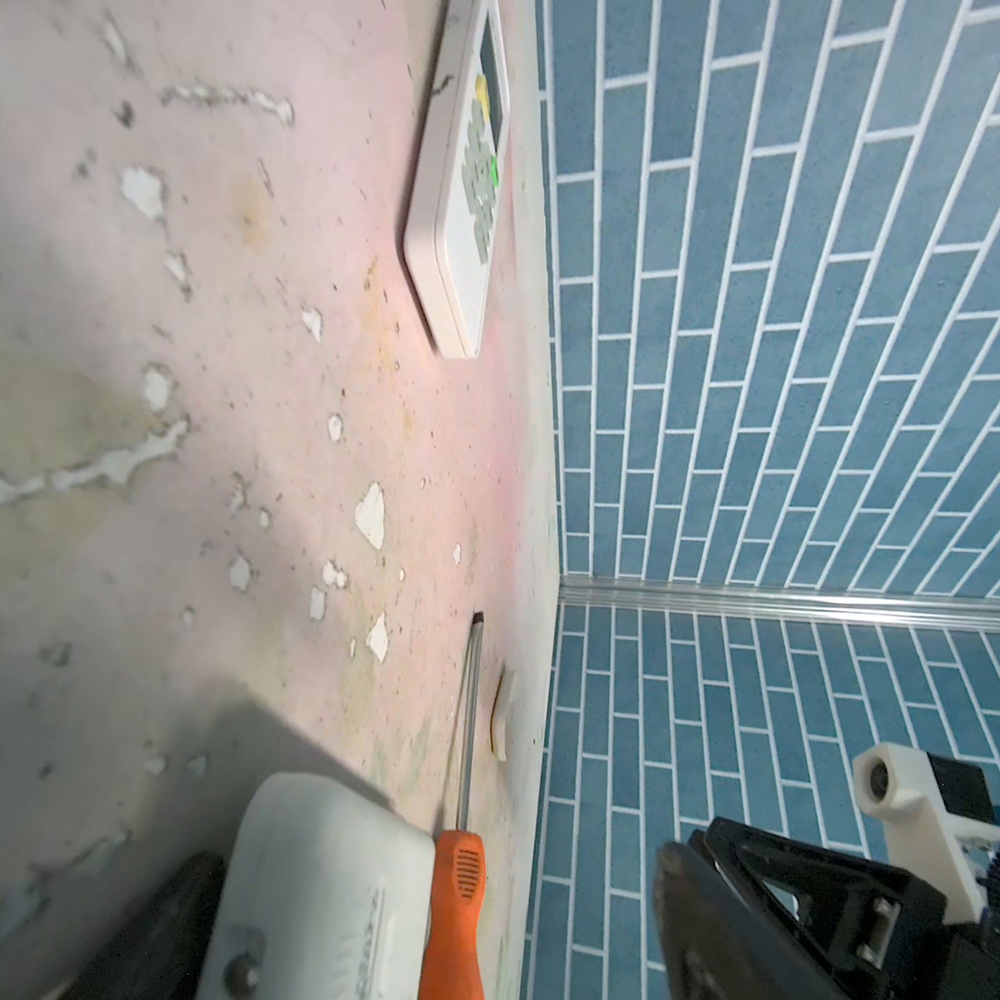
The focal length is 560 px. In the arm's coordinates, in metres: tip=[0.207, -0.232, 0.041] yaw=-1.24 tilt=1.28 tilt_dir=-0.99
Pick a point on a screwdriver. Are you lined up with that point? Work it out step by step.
Screwdriver: at (453, 928)
Going straight down, the gripper lands at: (227, 824)
Error right in the image ≈ 0.092 m
Error up in the image ≈ -0.106 m
Image right, in the arm's axes = (cos(yaw), sin(yaw)) = (cos(-1.24), sin(-1.24)) = (0.325, -0.946)
Image up, in the arm's axes = (-sin(yaw), cos(yaw)) = (0.946, 0.325)
Move = error right × image right + error up × image up = 0.092 × (0.325, -0.946) + (-0.106) × (0.946, 0.325) = (-0.070, -0.121) m
New position = tip + move = (0.207, -0.232) + (-0.070, -0.121) = (0.137, -0.353) m
Length of the move = √((-0.070)² + (-0.121)²) = 0.140 m
Lined up (within 0.02 m)? 0.140 ≥ 0.02, so no
